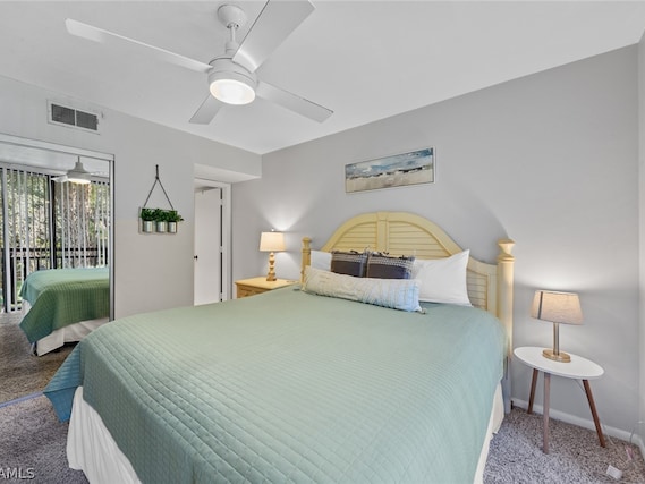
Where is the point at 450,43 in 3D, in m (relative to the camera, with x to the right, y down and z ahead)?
(0.76, -1.18, 1.75)

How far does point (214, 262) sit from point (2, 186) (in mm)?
2631

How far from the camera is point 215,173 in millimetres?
3796

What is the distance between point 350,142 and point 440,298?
6.06 ft

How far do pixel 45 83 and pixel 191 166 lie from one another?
4.29 ft

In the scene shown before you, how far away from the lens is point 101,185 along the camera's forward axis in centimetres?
261

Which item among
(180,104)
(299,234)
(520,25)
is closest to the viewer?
(520,25)

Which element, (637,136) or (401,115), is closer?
(637,136)

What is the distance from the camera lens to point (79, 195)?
98.6 inches

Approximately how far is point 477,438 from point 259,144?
346 centimetres

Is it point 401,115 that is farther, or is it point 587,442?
point 401,115

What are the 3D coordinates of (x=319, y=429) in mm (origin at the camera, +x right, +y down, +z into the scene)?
(-9, 484, 756)

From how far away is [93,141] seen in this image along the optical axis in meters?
2.55

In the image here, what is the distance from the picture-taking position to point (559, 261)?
2.01 meters

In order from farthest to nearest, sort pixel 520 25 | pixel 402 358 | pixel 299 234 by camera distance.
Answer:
pixel 299 234, pixel 520 25, pixel 402 358

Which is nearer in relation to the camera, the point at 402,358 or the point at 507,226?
the point at 402,358

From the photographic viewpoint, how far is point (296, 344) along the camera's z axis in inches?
53.4

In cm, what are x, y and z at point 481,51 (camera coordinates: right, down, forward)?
(98, -118, 184)

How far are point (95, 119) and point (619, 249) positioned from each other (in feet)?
13.3

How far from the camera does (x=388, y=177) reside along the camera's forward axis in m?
2.82

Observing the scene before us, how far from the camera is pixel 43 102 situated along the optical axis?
2.27 m

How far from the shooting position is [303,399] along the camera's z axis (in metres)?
0.89

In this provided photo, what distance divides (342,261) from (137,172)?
2194 mm
